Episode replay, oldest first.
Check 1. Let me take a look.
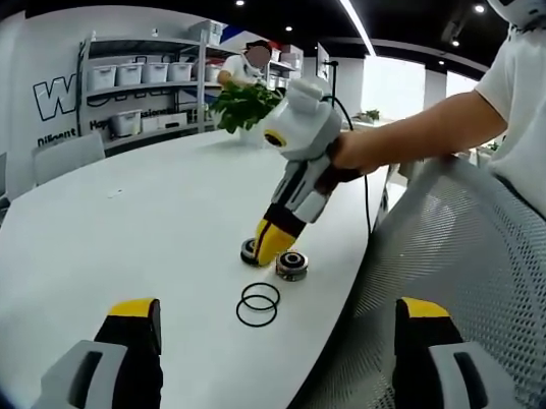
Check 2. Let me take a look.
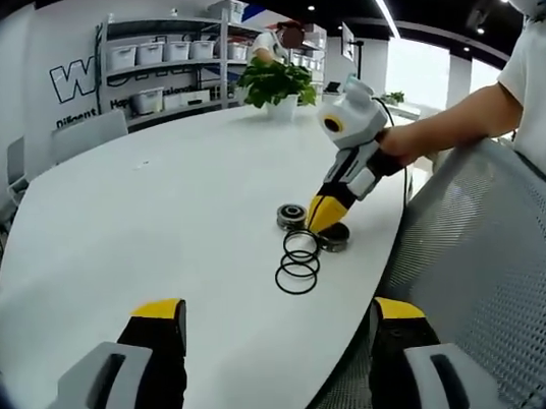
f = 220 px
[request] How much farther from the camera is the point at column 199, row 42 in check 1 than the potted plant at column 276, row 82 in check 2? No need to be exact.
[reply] 1167 mm
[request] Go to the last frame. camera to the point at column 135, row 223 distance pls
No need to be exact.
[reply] 296 mm
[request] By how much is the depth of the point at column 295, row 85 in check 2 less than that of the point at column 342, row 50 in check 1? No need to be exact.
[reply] 3692 mm
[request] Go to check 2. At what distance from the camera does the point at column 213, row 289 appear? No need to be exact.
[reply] 207 mm
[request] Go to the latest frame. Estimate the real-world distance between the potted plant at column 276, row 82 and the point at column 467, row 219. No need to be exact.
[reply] 858 mm
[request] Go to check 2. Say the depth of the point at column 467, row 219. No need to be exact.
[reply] 173 mm
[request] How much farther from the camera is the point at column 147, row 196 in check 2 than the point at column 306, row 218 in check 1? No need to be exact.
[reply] 151 mm
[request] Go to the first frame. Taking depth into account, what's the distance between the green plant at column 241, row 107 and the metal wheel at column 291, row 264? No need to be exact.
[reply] 790 mm
